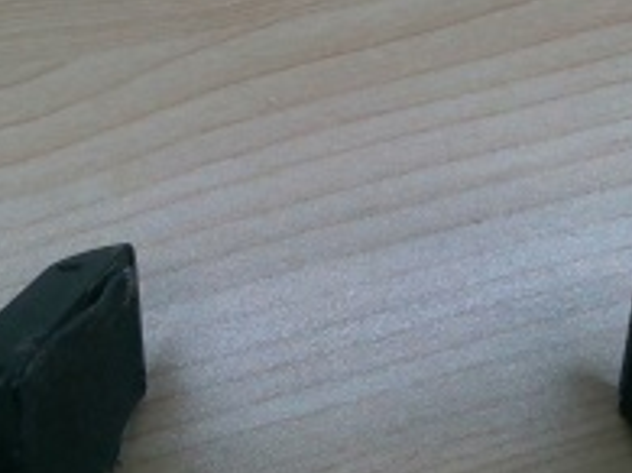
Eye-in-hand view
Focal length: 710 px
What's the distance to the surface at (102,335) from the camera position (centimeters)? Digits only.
8.2
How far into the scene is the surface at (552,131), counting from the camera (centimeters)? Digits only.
13.9
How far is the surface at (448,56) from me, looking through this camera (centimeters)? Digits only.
14.7
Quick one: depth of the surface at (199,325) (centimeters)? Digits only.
12.0
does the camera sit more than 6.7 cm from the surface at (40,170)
yes
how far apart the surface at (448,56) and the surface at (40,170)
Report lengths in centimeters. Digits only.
8.5
